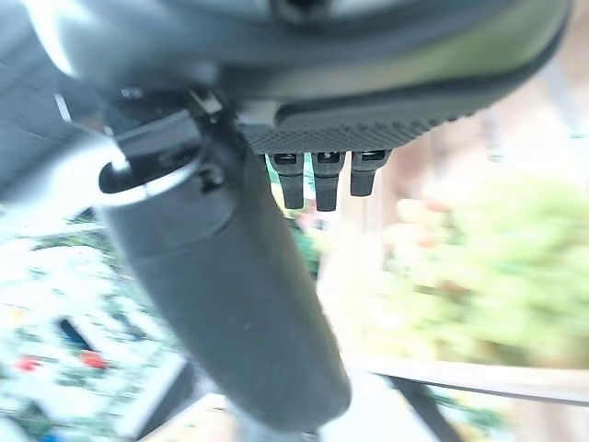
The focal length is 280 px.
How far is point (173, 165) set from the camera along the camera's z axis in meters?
0.047

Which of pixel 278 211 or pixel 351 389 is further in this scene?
pixel 351 389

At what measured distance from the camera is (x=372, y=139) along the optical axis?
81mm

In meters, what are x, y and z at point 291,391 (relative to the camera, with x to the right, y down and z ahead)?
(-0.001, 0.043, 0.074)

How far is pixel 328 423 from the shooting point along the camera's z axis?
8.6 cm

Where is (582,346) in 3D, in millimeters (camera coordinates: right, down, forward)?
(187, 77, 176)

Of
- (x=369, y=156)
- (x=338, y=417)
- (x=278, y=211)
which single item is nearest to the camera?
(x=278, y=211)

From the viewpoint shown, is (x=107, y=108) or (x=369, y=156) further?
(x=369, y=156)

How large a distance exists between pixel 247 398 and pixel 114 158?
6.3 cm

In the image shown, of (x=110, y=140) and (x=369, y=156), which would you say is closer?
(x=110, y=140)

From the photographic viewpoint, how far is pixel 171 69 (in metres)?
0.042

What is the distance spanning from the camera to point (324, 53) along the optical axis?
0.131 feet

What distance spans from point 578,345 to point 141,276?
0.257 metres

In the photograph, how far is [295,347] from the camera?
2.64 inches

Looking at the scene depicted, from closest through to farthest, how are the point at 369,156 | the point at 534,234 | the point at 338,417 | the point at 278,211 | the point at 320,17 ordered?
the point at 320,17
the point at 278,211
the point at 338,417
the point at 369,156
the point at 534,234

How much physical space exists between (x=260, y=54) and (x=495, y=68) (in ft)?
0.121

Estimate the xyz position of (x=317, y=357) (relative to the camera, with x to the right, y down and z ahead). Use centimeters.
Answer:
(0.6, 3.4, 7.2)

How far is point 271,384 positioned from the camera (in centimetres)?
7.1

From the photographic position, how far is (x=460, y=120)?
377 millimetres

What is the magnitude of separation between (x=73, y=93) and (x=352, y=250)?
28.8cm

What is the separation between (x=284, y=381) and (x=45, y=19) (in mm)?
83

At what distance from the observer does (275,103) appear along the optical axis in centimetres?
5.0
